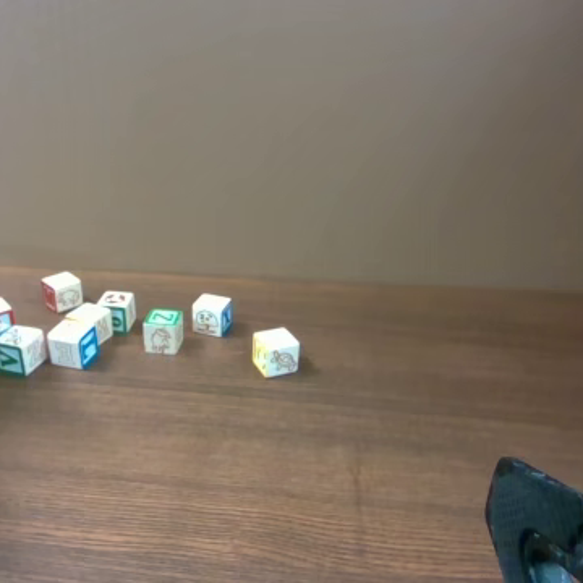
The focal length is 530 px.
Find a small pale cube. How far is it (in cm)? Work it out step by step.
Location: (277, 347)
Edges: (253, 352), (298, 352)
Size in pixels = 298 - 253 = 45 px
True size ≈ 3.9 cm
Depth = focal length * true size / size in pixels = 530 * 3.9 / 45 = 45.9 cm
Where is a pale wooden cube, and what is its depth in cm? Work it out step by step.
Location: (212, 306)
Edges: (212, 295), (212, 336)
Size in pixels = 336 - 295 = 41 px
True size ≈ 3.9 cm
Depth = focal length * true size / size in pixels = 530 * 3.9 / 41 = 50.4 cm
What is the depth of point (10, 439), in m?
0.373
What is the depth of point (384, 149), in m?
0.566
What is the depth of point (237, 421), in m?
0.397
